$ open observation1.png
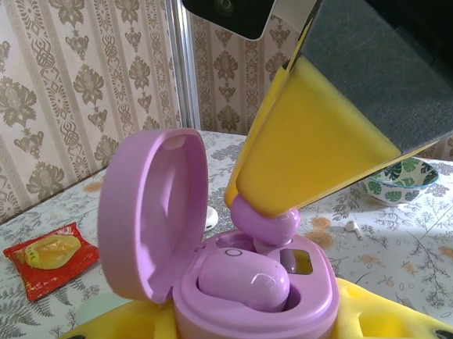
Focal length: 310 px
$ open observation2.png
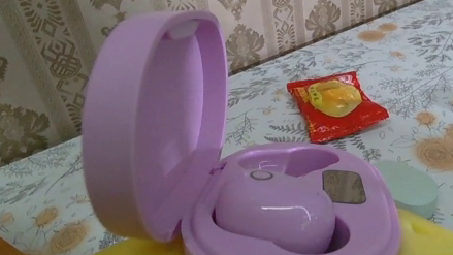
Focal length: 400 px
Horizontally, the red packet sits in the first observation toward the left.
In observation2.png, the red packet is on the right.
